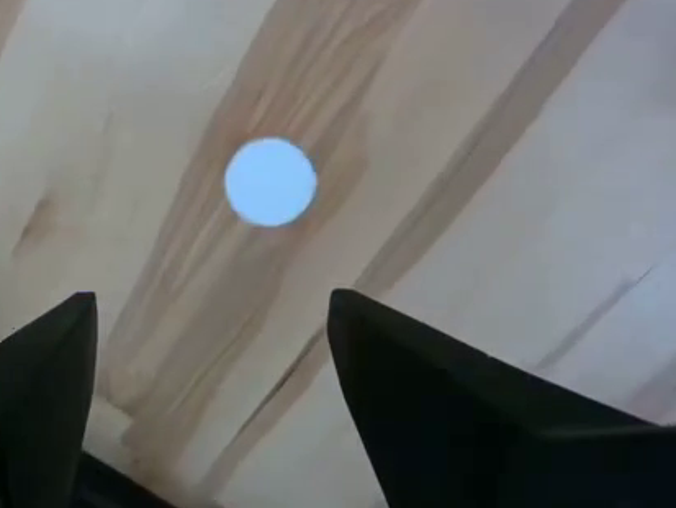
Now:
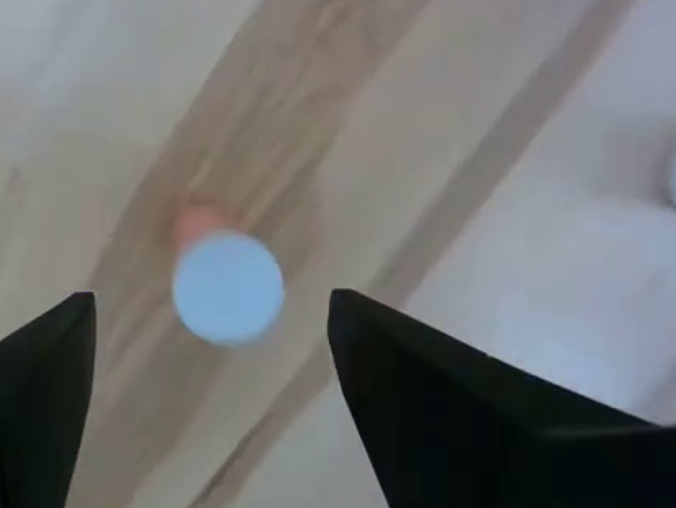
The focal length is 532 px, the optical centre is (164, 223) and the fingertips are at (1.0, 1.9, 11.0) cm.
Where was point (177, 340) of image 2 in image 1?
[251, 250]
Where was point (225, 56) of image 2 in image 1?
[277, 1]
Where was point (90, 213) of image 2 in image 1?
[170, 148]
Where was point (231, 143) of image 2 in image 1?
[286, 79]
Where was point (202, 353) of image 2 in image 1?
[274, 260]
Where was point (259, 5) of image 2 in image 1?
out of view
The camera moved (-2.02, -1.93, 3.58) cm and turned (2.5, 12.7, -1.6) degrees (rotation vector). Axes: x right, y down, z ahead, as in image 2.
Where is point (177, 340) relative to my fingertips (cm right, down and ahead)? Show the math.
Same point in image 1: (251, 250)
Lens distortion: small
Without the rotation = (251, 250) rotated by (-2.5, -12.7, 1.6) degrees = (131, 274)
Parallax in y = 274 - 340 = -66 px
Pixels from centre = 274 - 223 = 51 px
Depth = (focal length * move down - pixels from centre * move ahead) / parallax = (532 * (-1.93) - 51 * 3.58) / (-66) = (-1026.76 - 182.58) / (-66) = -1209.34 / (-66) = 18.3 cm
Right of the camera = (x - centre x) * depth / focal length = (177 - 164) * 18.3 / 532 = 0.4 cm
Down from the camera = (y - centre y) * depth / focal length = (340 - 223) * 18.3 / 532 = 4.0 cm
Offset = (right, down, depth) - fingertips = (0.4, 4.0, 18.3) - (1.0, 1.9, 11.0) = (-0.6, 2.1, 7.3) cm
Between the fingers? no
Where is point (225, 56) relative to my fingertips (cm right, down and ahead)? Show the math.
Same point in image 1: (277, 1)
Lens distortion: small
Without the rotation = (277, 1) rotated by (-2.5, -12.7, 1.6) degrees = (162, 34)
Parallax in x = 162 - 225 = -63 px
Pixels from centre = 162 - 164 = -2 px
Depth = (focal length * move right - pixels from centre * move ahead) / parallax = (532 * (-2.02) - (-2) * 3.58) / (-63) = (-1074.64 - (-7.16)) / (-63) = -1067.48 / (-63) = 16.9 cm
Right of the camera = (x - centre x) * depth / focal length = (225 - 164) * 16.9 / 532 = 1.9 cm
Down from the camera = (y - centre y) * depth / focal length = (56 - 223) * 16.9 / 532 = -5.3 cm
Offset = (right, down, depth) - fingertips = (1.9, -5.3, 16.9) - (1.0, 1.9, 11.0) = (0.9, -7.2, 5.9) cm
Between the fingers? no
